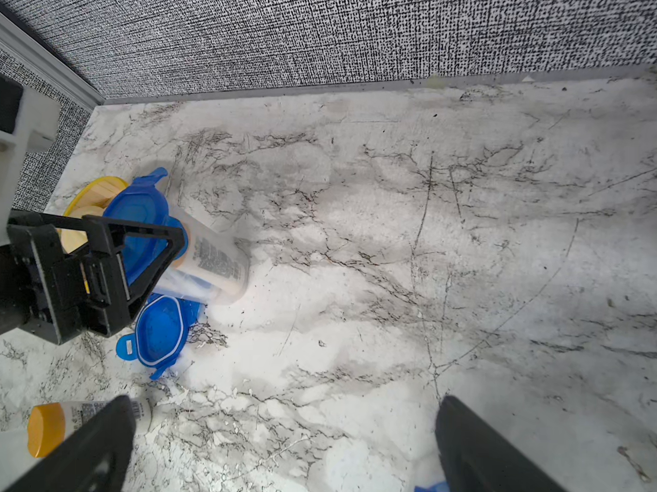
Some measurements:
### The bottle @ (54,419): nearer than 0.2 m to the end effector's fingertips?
no

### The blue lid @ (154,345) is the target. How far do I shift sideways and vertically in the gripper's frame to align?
0.171 m left; 0.203 m down

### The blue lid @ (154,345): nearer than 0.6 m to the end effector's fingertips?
yes

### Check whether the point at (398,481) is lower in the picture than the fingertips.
yes

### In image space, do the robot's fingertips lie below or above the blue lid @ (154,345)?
below

